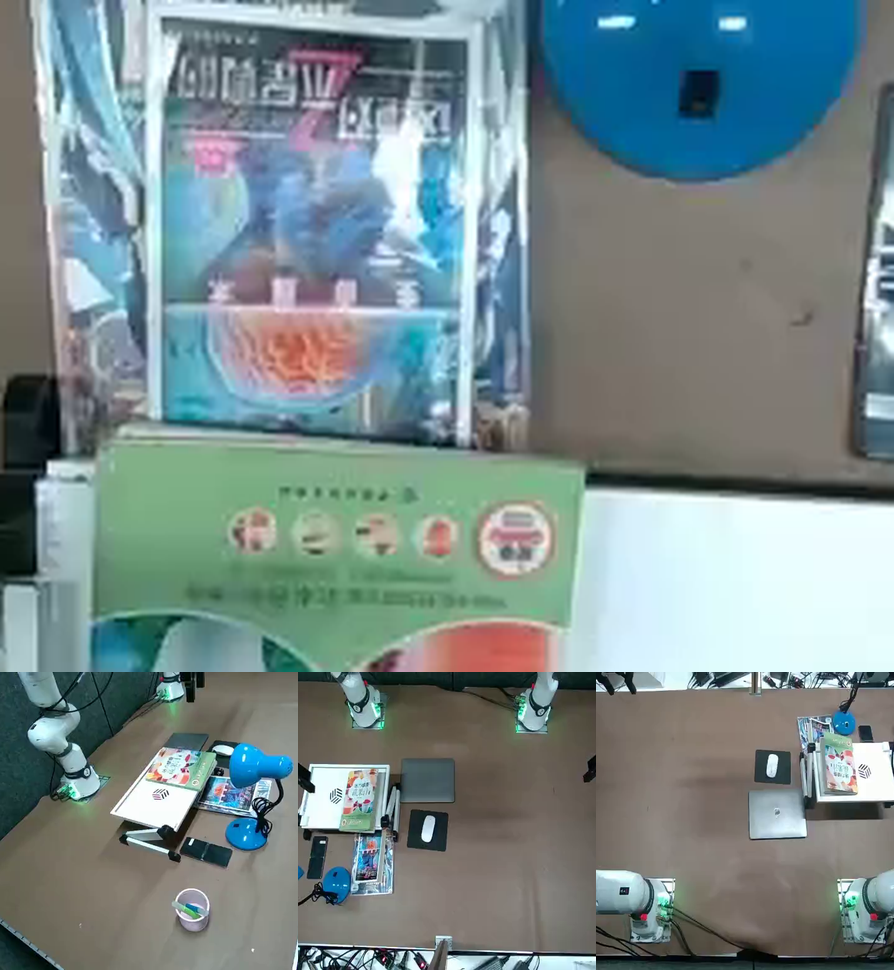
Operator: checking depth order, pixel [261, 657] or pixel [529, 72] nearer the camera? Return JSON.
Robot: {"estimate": "pixel [261, 657]"}
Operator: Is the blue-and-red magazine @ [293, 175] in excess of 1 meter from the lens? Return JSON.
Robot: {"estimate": false}
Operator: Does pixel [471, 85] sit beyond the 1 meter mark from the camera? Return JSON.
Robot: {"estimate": false}
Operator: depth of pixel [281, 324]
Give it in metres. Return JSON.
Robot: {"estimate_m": 0.569}
